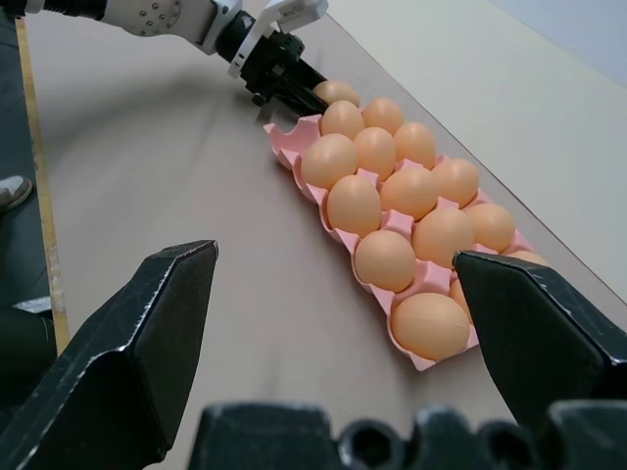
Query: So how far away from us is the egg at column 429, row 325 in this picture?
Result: 21.6 centimeters
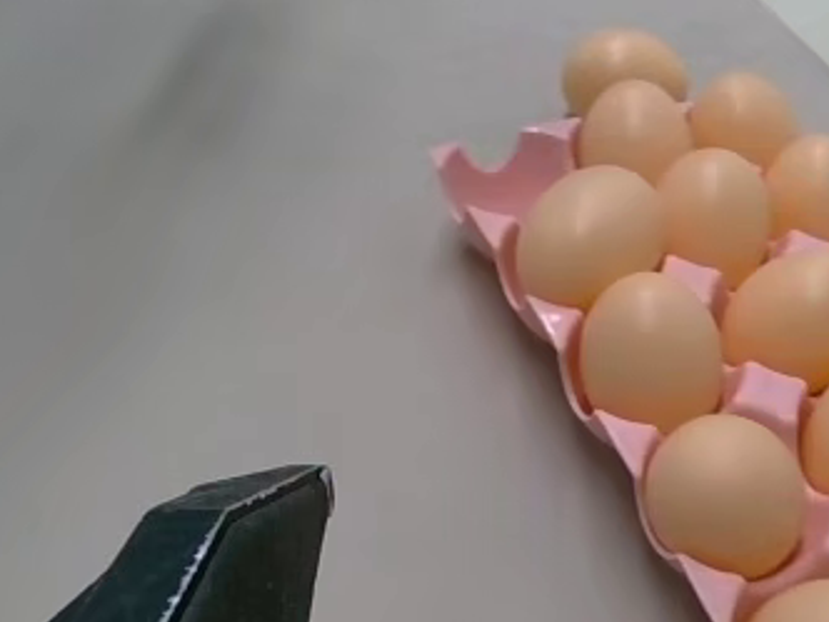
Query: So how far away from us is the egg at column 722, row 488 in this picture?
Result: 22.8 centimeters
